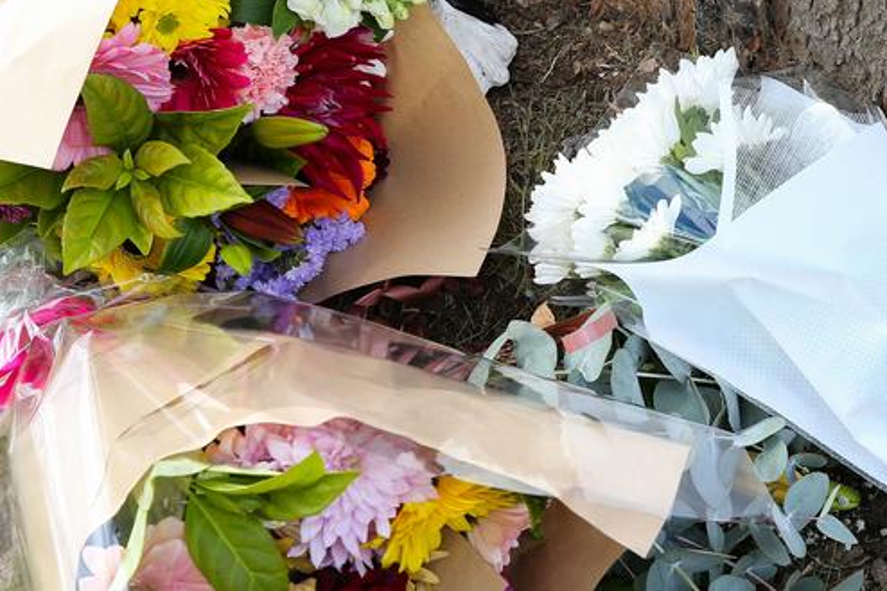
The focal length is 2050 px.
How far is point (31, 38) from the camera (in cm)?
107.2
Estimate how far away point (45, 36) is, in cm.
107.1
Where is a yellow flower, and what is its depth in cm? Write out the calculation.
Position in the image: (437, 518)
Edges: (383, 557), (503, 491)
Size in the image = sqrt((503 - 383)**2 + (557 - 491)**2) = 137 px
Physical size ~ 7.0 cm
Depth = focal length * physical size / size in the image = 2050 * 7.0 / 137 = 104.7 cm
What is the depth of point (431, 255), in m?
1.329
